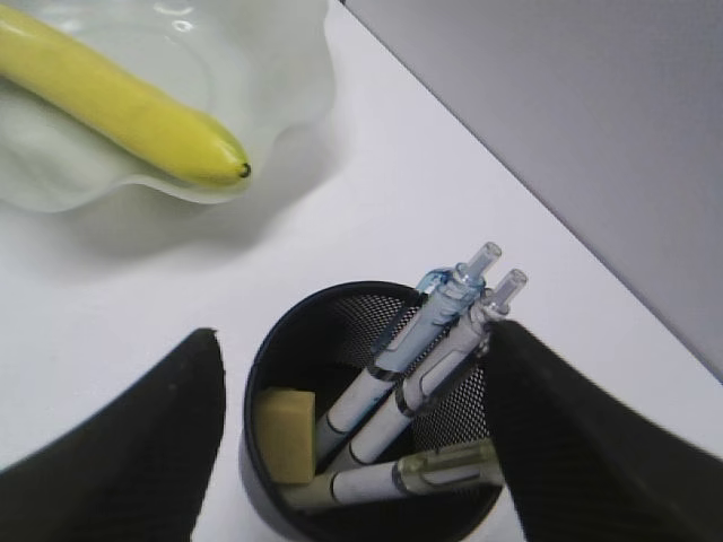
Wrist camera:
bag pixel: Not visible
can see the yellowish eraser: Yep
